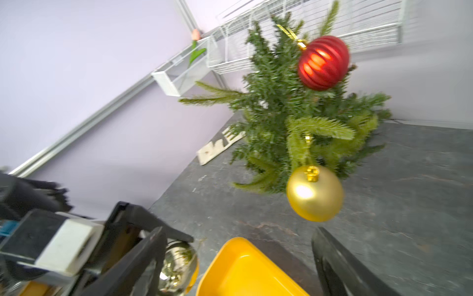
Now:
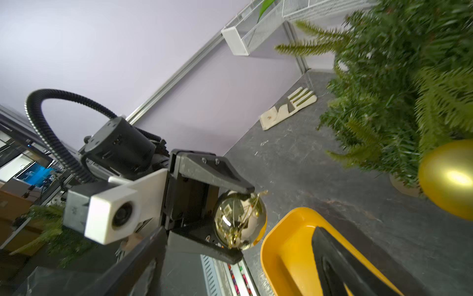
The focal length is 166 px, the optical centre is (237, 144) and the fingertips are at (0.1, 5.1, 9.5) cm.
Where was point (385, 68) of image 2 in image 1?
[269, 115]
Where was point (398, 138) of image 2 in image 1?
[287, 164]
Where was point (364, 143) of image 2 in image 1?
[266, 171]
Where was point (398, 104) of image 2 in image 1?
[279, 140]
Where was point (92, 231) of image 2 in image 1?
out of view
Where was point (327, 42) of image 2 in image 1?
[225, 96]
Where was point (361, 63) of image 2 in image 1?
[257, 110]
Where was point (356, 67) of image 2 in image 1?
[253, 113]
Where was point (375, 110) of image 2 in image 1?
[261, 147]
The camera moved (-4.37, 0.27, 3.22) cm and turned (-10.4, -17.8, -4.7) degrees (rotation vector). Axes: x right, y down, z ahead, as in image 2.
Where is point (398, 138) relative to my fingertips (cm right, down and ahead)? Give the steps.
Same point in image 1: (287, 164)
Lens distortion: small
Without the rotation = (287, 164) rotated by (10.4, 17.8, 4.7) degrees = (350, 141)
Parallax in x = 350 - 398 = -48 px
Pixels from centre = 350 - 237 = 113 px
Depth = (focal length * move right - pixels from centre * move ahead) / parallax = (166 * (-4.37) - 113 * 3.22) / (-48) = (-725.42 - 363.86) / (-48) = -1089.28 / (-48) = 22.7 cm
Right of the camera = (x - centre x) * depth / focal length = (398 - 237) * 22.7 / 166 = 22.0 cm
Down from the camera = (y - centre y) * depth / focal length = (138 - 144) * 22.7 / 166 = -0.8 cm
From the fingertips = (right, down, depth) - fingertips = (22.0, -0.8, 22.7) - (0.1, 5.1, 9.5) = (21.9, -5.9, 13.2) cm
Is that point where the fingertips would close? no
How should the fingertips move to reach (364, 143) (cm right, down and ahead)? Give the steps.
Same point in image 1: (266, 171)
Lens distortion: small
Without the rotation = (266, 171) rotated by (10.4, 17.8, 4.7) degrees = (322, 146)
Parallax in x = 322 - 364 = -42 px
Pixels from centre = 322 - 237 = 85 px
Depth = (focal length * move right - pixels from centre * move ahead) / parallax = (166 * (-4.37) - 85 * 3.22) / (-42) = (-725.42 - 273.7) / (-42) = -999.12 / (-42) = 23.8 cm
Right of the camera = (x - centre x) * depth / focal length = (364 - 237) * 23.8 / 166 = 18.2 cm
Down from the camera = (y - centre y) * depth / focal length = (143 - 144) * 23.8 / 166 = -0.1 cm
From the fingertips = (right, down, depth) - fingertips = (18.2, -0.1, 23.8) - (0.1, 5.1, 9.5) = (18.1, -5.2, 14.3) cm
Is that point where the fingertips would close? no
